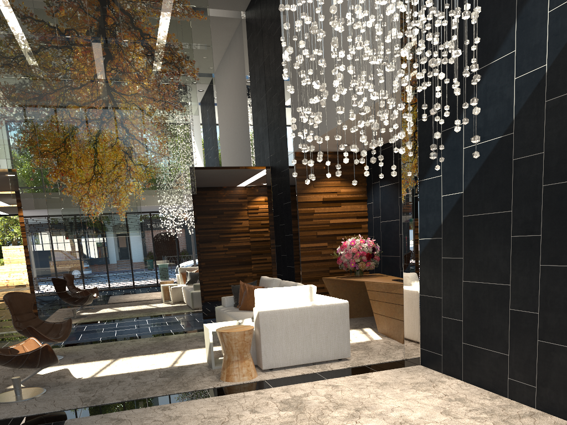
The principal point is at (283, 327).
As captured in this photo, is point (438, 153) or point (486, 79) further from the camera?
point (438, 153)

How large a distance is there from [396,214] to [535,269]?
4233 millimetres

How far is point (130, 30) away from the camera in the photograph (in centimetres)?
719

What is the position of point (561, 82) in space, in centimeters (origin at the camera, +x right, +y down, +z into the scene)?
(179, -158, 308)

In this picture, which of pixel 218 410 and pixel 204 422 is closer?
pixel 204 422

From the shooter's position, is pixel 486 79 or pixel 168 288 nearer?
pixel 486 79

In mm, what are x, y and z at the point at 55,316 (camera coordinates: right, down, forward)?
(-3959, -180, 8297)

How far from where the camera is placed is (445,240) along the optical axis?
4372mm

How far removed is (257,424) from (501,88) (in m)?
3.10

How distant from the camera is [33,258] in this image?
8.06 meters

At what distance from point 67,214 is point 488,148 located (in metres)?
6.06

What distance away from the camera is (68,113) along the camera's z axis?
23.3 feet

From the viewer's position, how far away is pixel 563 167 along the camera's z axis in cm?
314

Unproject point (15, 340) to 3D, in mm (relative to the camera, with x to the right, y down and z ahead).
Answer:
(-4557, 220, 8110)

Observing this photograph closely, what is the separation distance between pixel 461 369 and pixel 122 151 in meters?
6.00

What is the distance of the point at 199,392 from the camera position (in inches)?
178

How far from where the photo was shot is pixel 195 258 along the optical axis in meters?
8.89

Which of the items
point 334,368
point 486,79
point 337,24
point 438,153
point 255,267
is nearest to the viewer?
point 337,24

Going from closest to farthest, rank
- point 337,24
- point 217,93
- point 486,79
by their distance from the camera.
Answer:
point 337,24 → point 486,79 → point 217,93

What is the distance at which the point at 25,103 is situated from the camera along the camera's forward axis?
6.91 metres

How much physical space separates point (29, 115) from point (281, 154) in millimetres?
3939

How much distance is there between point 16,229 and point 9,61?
10.4 meters

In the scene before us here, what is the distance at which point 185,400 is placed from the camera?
4.30 metres
